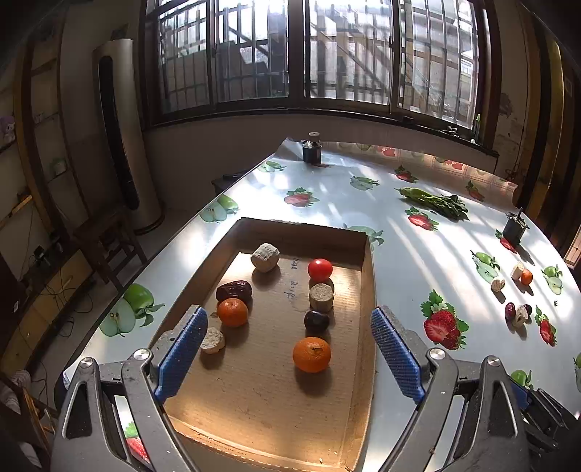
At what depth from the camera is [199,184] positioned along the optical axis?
66.29 inches

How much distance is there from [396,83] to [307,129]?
2.172ft

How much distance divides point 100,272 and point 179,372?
176.1 cm

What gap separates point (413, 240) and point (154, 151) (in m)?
2.036

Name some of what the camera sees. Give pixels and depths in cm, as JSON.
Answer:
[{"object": "tomato", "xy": [320, 269], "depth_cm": 27.6}, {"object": "dark plum", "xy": [316, 320], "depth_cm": 22.2}, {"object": "red date", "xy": [234, 291], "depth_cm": 25.1}, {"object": "shallow cardboard tray", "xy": [301, 232], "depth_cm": 33.7}]

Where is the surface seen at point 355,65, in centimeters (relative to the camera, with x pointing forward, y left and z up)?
(101.3, -41.1, 112.0)

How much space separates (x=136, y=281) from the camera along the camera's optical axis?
0.256 m

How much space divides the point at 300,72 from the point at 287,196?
1196 millimetres

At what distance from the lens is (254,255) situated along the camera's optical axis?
29.2 cm

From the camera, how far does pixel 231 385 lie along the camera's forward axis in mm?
182

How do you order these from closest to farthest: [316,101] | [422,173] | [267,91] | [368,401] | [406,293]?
[368,401] < [406,293] < [422,173] < [316,101] < [267,91]

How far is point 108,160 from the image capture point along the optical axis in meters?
1.244

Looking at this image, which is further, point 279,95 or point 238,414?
point 279,95

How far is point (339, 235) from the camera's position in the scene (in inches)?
12.78

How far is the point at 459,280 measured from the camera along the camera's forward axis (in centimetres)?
27.8

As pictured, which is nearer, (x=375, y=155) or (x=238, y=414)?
(x=238, y=414)

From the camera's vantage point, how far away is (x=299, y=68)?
1114mm

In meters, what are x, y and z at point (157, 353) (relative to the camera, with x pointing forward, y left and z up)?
(0.070, 0.053, -0.043)
